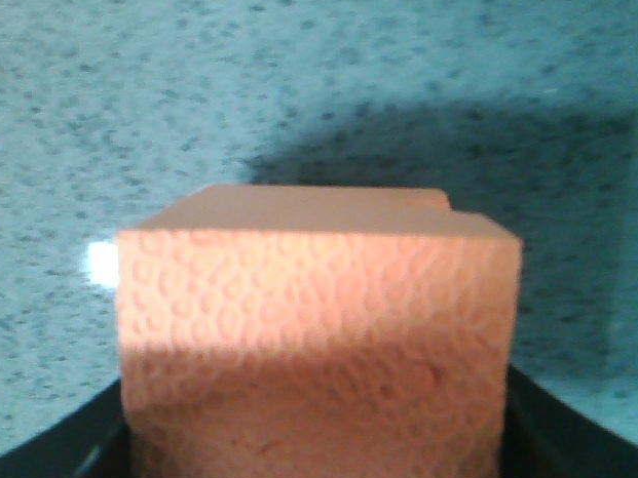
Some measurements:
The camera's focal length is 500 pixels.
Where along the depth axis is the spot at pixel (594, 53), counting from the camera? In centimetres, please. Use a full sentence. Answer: The spot at pixel (594, 53) lies at roughly 12.8 cm from the camera.
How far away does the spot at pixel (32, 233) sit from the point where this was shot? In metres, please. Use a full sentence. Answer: The depth of the spot at pixel (32, 233) is 0.159 m.
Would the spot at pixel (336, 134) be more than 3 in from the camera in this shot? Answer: Yes.
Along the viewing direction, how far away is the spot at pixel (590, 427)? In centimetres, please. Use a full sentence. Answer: The z-distance from the camera to the spot at pixel (590, 427) is 7.0 cm.
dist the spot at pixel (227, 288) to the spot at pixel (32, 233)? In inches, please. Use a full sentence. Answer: The distance from the spot at pixel (227, 288) to the spot at pixel (32, 233) is 4.6 in.
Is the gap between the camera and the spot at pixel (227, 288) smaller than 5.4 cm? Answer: No.
